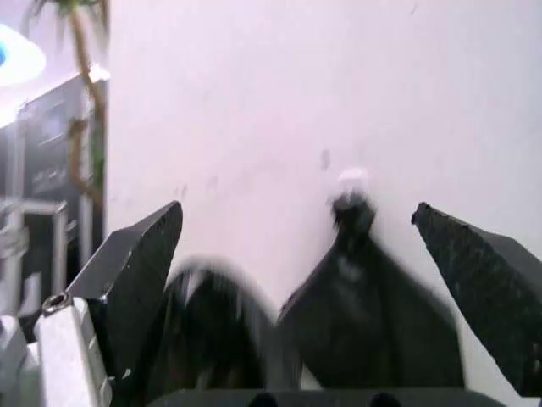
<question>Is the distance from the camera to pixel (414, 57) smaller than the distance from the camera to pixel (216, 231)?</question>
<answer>Yes.</answer>
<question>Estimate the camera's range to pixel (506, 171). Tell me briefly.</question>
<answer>Depth: 42.6 centimeters.</answer>
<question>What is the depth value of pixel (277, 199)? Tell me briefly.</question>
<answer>Estimated at 60.7 centimeters.</answer>
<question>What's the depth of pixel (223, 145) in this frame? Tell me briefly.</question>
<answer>Depth: 68.9 centimeters.</answer>
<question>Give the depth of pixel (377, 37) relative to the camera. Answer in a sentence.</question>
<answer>I'd estimate 53.2 centimeters.</answer>
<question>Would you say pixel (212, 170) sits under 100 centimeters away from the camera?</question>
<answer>Yes.</answer>
